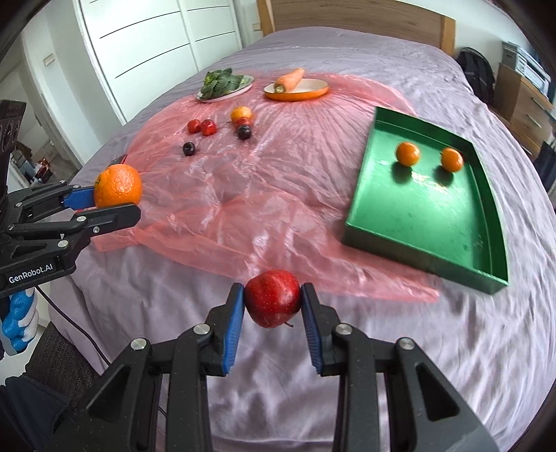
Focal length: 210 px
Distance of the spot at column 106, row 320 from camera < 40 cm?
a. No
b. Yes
b

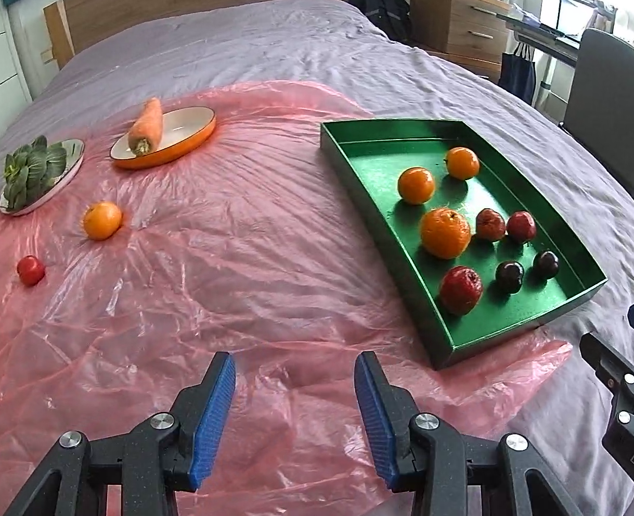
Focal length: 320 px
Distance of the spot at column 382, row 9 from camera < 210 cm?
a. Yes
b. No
a

